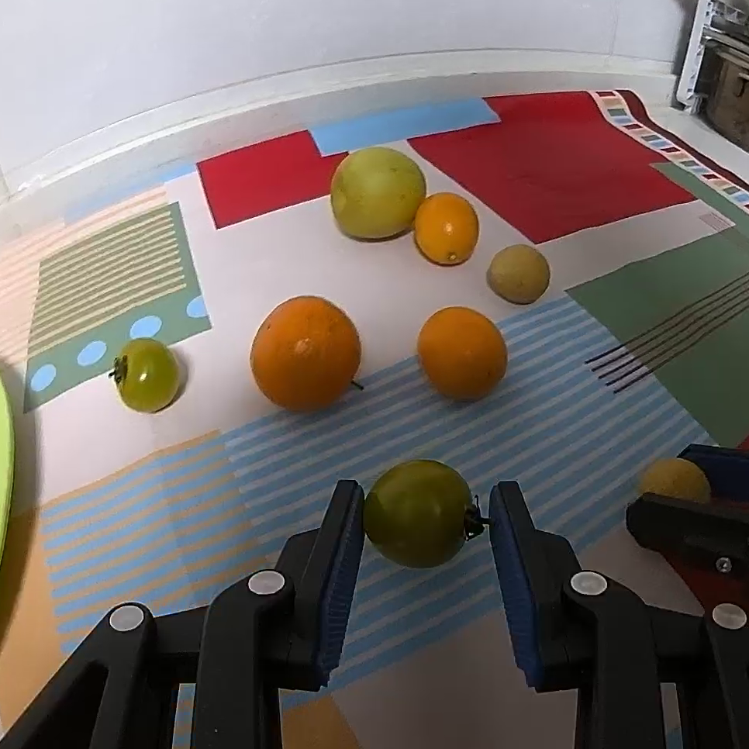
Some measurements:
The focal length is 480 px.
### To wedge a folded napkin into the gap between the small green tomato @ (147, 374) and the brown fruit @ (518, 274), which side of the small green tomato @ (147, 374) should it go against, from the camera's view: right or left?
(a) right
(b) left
(a)

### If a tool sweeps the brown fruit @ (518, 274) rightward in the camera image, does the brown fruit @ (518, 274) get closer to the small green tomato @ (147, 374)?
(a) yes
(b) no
(b)

